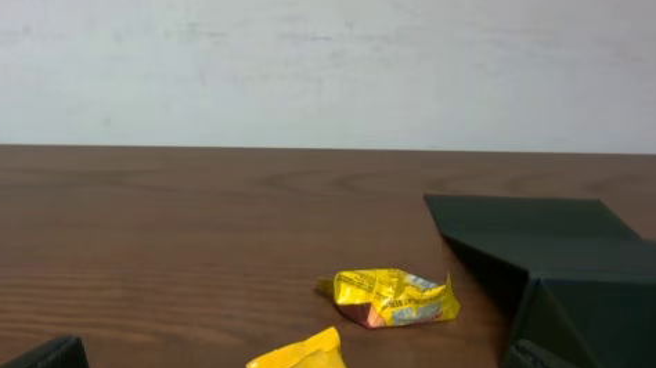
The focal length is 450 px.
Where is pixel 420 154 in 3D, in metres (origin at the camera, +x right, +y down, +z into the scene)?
(0.124, -0.040, 0.630)

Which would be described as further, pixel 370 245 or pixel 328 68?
pixel 328 68

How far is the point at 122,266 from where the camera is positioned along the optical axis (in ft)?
1.237

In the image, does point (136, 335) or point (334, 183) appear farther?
point (334, 183)

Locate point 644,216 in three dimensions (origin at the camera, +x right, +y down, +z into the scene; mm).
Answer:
(338, 36, 507)

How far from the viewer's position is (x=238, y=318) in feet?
1.087

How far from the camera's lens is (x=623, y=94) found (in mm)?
637

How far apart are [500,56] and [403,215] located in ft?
0.896

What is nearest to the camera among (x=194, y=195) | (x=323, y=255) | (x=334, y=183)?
(x=323, y=255)

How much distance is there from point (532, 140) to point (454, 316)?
15.69 inches

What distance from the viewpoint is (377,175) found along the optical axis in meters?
0.565

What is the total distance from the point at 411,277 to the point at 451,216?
15.6 centimetres

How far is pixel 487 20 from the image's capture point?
0.584 metres

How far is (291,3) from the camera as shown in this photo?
562mm

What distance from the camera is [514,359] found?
0.302ft

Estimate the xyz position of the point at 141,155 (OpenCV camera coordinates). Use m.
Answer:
(-0.249, -0.038, 0.585)

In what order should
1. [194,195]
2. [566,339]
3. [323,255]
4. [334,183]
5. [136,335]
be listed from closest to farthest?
[566,339], [136,335], [323,255], [194,195], [334,183]

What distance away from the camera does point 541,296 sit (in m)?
0.273

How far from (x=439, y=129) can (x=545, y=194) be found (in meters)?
0.167

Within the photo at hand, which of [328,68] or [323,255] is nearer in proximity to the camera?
[323,255]

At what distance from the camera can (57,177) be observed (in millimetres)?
515

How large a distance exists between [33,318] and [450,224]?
382mm

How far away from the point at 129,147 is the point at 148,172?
0.094 m
